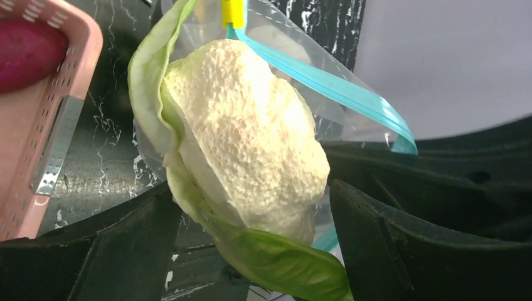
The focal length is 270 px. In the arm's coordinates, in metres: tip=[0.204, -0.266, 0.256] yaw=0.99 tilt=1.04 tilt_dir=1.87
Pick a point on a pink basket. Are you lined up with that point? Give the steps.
Pink basket: pixel (39, 109)
Where the gripper would land if lowered vertically: (256, 185)
Offset right in the image ≈ -0.058 m
Offset up in the image ≈ 0.042 m
Image right, in the arm's axes = (cos(yaw), sin(yaw)) = (cos(0.99), sin(0.99)) = (0.549, 0.836)
Image up, in the arm's axes = (-sin(yaw), cos(yaw)) = (-0.836, 0.549)
Move = offset right * image right + offset up * image up = -0.058 * (0.549, 0.836) + 0.042 * (-0.836, 0.549) = (-0.067, -0.025) m
Target = tip + move = (0.204, -0.266) + (-0.067, -0.025) = (0.137, -0.291) m
Distance to move = sqrt((-0.067)^2 + (-0.025)^2) = 0.072 m
Lined up (within 0.02 m)? 0.072 >= 0.02, so no
